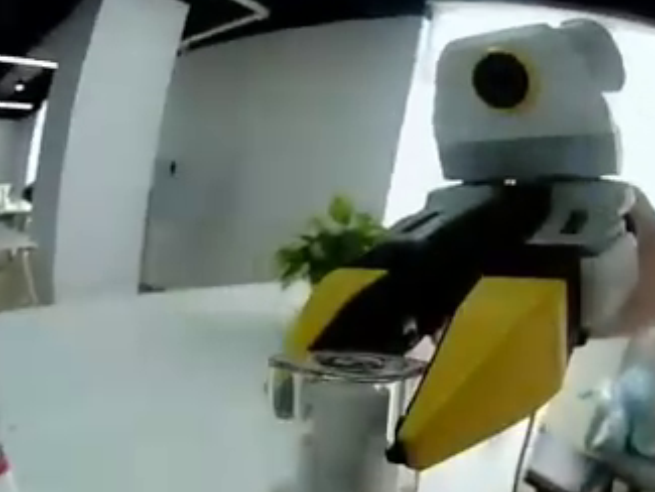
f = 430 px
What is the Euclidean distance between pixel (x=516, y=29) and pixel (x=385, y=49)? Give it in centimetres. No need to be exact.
278 centimeters
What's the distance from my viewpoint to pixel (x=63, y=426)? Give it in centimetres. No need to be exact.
50 centimeters
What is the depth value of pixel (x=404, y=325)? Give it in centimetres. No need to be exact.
12 centimeters
